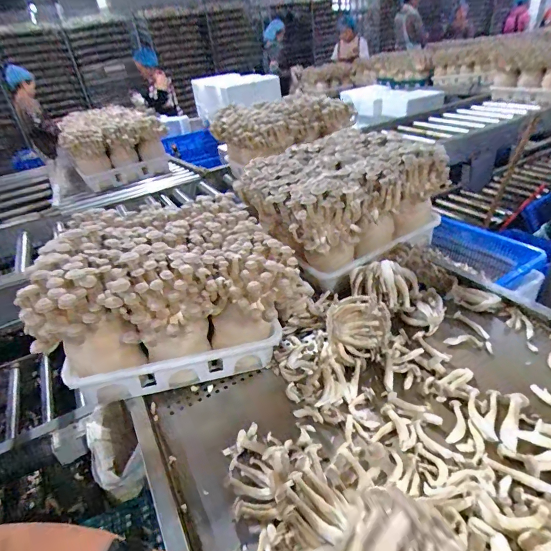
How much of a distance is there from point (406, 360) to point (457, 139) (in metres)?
1.572

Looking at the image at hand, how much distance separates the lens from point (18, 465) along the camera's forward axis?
141.7 centimetres

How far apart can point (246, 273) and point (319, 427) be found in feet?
1.053

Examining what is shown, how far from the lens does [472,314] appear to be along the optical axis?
931 mm

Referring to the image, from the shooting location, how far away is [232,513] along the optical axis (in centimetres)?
58.0

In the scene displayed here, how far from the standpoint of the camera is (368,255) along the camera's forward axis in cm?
105.4

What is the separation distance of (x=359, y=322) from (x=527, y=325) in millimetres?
418

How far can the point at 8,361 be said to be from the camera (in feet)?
6.311

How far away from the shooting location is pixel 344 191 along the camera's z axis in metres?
0.895

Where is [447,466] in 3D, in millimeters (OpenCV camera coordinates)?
(275, 306, 607)

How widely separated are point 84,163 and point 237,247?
1749 millimetres

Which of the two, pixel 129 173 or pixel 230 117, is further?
pixel 129 173

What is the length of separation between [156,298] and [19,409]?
1911 mm

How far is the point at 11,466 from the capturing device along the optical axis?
4.620ft

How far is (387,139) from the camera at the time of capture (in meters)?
1.152

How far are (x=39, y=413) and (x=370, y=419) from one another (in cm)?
217.1

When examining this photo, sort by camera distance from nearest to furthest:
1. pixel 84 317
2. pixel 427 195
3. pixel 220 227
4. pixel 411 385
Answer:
1. pixel 84 317
2. pixel 411 385
3. pixel 220 227
4. pixel 427 195

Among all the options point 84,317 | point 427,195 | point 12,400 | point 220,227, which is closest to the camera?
point 84,317

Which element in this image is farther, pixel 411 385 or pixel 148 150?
pixel 148 150

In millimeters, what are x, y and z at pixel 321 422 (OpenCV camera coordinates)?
(88, 279, 719)

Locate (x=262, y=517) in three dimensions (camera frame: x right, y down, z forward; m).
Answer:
(-0.020, 0.367, 0.573)

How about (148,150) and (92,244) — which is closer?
(92,244)

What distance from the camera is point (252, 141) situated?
144.7 cm
